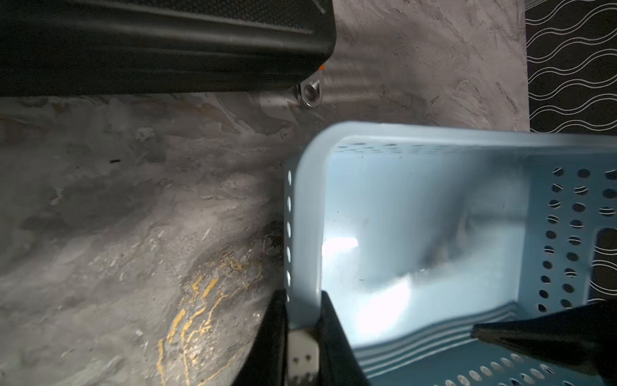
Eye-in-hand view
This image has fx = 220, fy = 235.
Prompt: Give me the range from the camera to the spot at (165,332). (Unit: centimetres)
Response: Roughly 13.1 centimetres.

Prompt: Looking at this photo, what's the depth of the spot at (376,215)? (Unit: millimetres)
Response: Roughly 174 millimetres.

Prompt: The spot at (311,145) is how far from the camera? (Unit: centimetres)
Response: Roughly 8.1 centimetres.

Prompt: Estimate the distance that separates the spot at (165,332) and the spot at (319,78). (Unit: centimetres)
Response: Roughly 20.1 centimetres.

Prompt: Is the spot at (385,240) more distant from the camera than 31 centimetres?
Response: No.

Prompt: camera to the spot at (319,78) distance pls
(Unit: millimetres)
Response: Roughly 182 millimetres.

